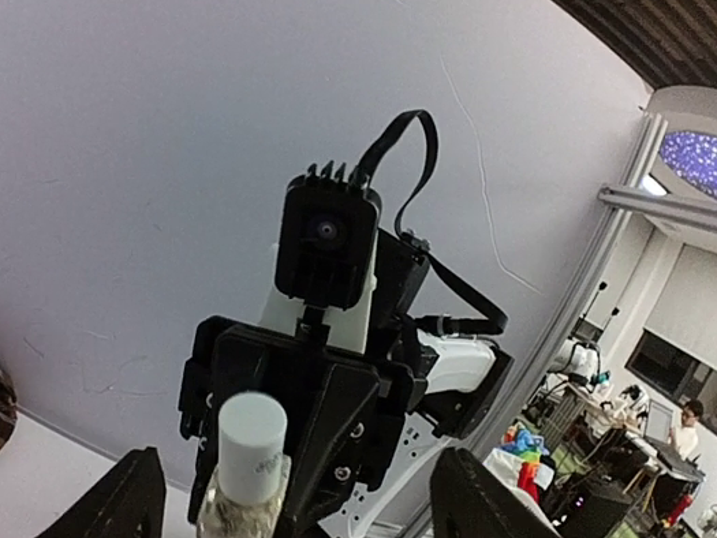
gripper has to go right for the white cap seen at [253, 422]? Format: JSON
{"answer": false}
